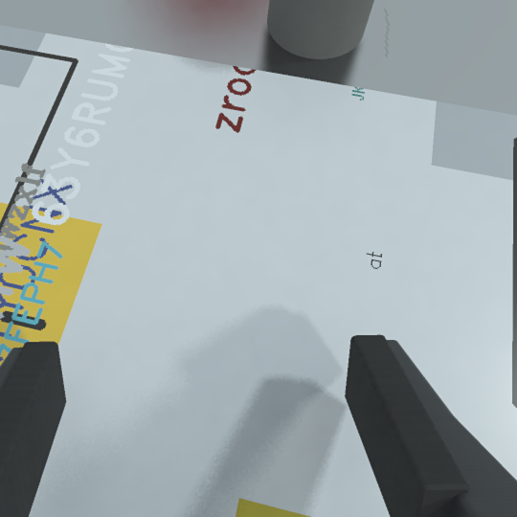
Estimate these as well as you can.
(1) Approach-axis distance from fingertips to the sheet of paper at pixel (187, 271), please. Answer in inches. Number only.
Solution: 1.1
(2) how far is pixel (514, 25) away from the gripper tips
Answer in inches. Number only.
Solution: 5.6
(3) Does pointing the jaws straight at pixel (438, 120) require an upward or a downward shift in the gripper camera image?
Solution: up
(4) For the next grasp on pixel (112, 352), shift left or shift right?
Solution: left
(5) My fingers vs pixel (438, 120): how far apart, left to right (inches)? Number only. Count right as positive.
Solution: 2.5
(6) Suppose you drive the end effector forward by 1.1 inches. Would you still come up short of pixel (438, 120)? Answer yes or no.
Solution: Yes
